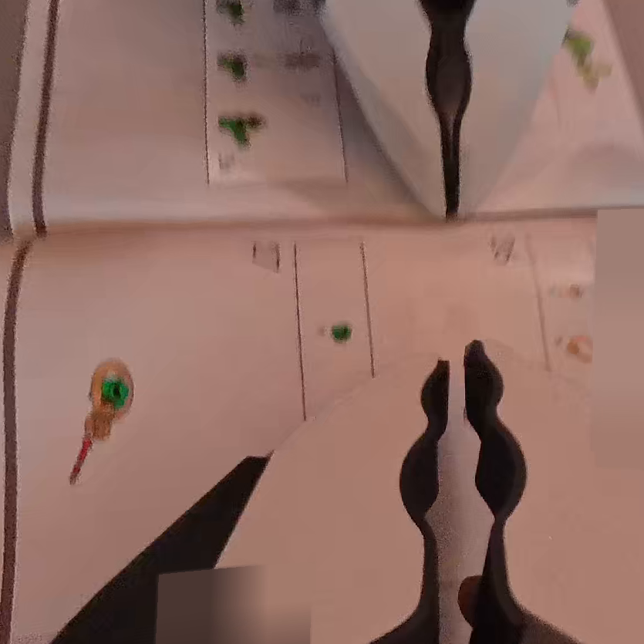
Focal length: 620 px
Point (x=307, y=100) is how far from the booklet at (x=177, y=305)?
7.4cm
Looking at this photo, is point (x=532, y=240) farther from the camera than point (x=17, y=51)? Answer yes or no.
no
How far is point (x=121, y=227) located from point (x=532, y=240)?
10.9cm
Nearer to camera: point (x=166, y=23), or the booklet at (x=177, y=305)?
the booklet at (x=177, y=305)
Point (x=307, y=100) farther than point (x=531, y=293) by?
3.5cm
Depth of point (x=121, y=227) from the viewer?
18.3cm
Judging from the image, how far is point (x=166, y=23) from point (x=17, y=51)?
4.1cm
